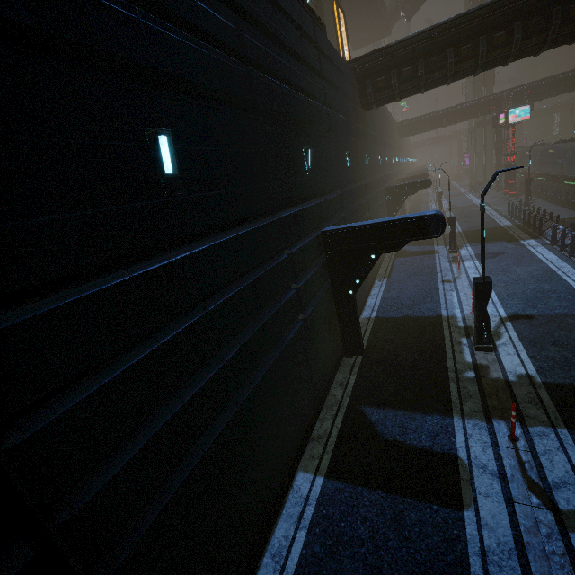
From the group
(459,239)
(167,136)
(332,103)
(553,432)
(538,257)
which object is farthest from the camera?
(459,239)

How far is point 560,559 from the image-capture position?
180 inches

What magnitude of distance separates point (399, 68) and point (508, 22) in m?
4.75

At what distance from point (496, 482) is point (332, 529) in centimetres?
346

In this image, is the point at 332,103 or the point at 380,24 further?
the point at 380,24

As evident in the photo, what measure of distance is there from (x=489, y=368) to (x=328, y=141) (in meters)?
9.98

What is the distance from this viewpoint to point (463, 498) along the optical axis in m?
5.69

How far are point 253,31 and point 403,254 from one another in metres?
18.7

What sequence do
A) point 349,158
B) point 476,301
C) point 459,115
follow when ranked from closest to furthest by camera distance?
point 476,301
point 349,158
point 459,115

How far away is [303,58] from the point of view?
9.16 metres

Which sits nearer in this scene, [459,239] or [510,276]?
[510,276]

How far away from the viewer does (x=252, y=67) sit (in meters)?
6.58

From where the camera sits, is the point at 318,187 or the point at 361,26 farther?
the point at 361,26

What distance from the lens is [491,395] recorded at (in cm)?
782

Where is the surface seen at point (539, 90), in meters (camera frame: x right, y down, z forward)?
(30.08, -23.54, 34.31)

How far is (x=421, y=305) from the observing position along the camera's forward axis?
44.7 feet

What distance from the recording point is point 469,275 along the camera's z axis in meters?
15.8

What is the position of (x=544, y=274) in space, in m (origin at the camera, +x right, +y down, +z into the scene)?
(12.35, -0.63, 13.84)

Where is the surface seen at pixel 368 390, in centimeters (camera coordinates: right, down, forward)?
(258, 326, 911)

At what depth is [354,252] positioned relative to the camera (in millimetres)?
9312

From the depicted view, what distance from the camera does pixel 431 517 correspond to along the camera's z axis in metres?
5.51

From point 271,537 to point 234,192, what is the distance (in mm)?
6978

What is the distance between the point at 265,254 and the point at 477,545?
21.4ft
